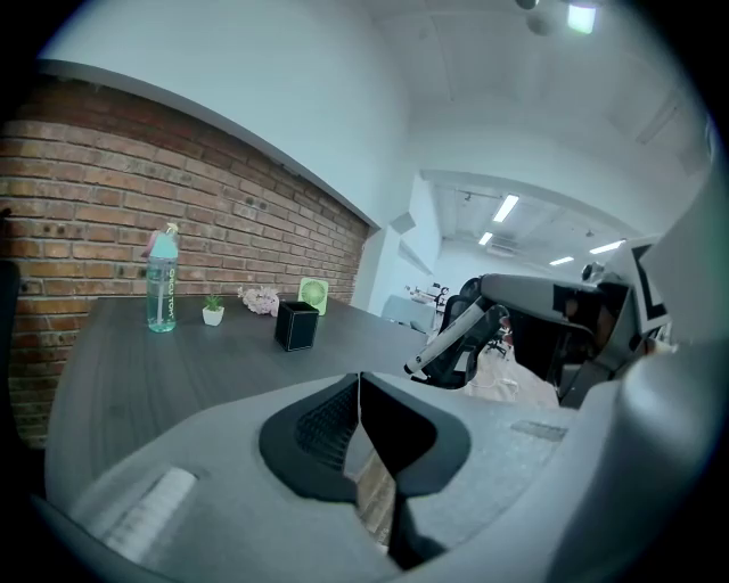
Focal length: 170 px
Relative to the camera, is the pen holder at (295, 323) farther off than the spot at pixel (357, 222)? Nope.
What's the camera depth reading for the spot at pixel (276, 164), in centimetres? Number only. 69.1
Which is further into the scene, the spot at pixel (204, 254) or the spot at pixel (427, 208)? spot at pixel (427, 208)
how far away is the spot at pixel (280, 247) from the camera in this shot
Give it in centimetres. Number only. 88.5
